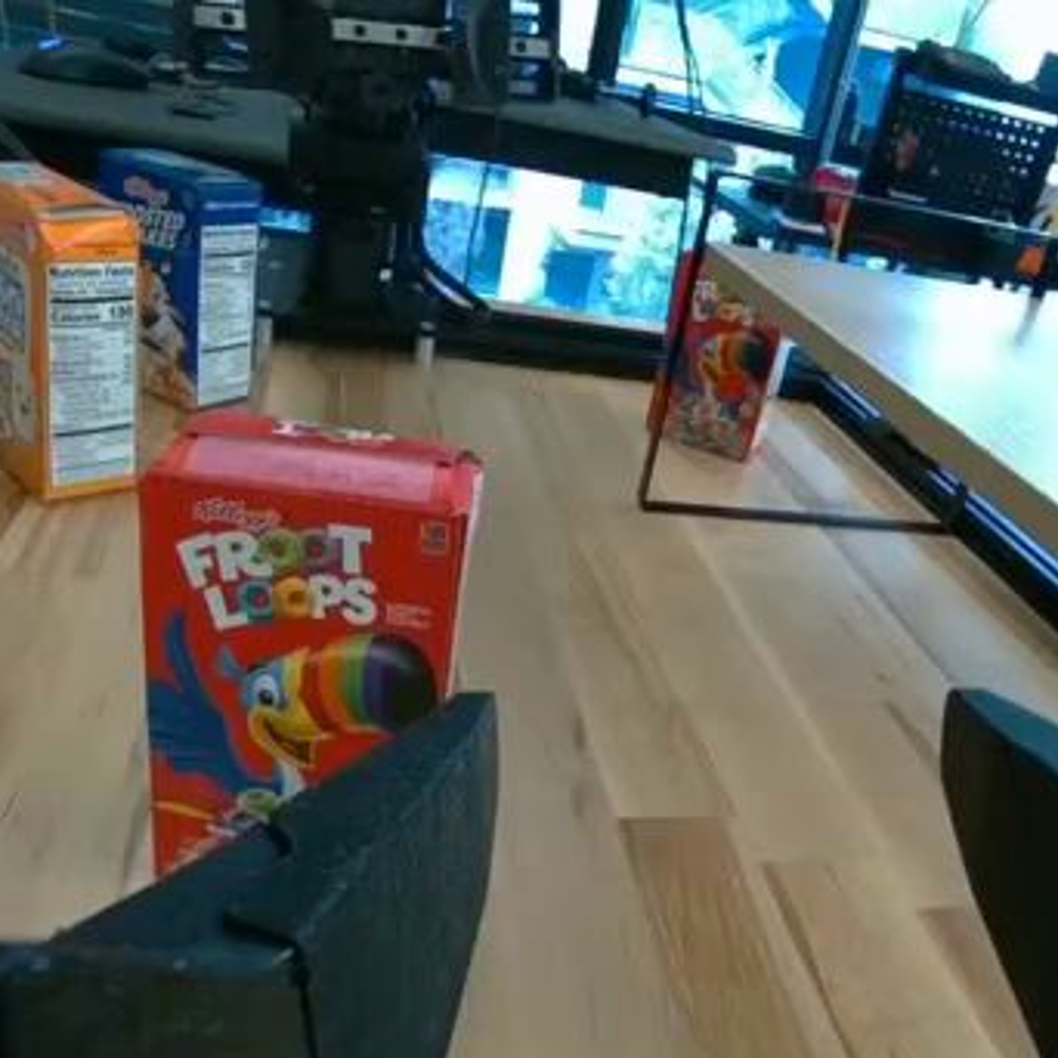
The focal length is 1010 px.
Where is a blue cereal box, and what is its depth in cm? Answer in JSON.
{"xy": [196, 202], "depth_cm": 49.9}
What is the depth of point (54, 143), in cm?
92.6
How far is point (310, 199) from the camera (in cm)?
66.3
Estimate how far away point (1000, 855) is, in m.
0.092
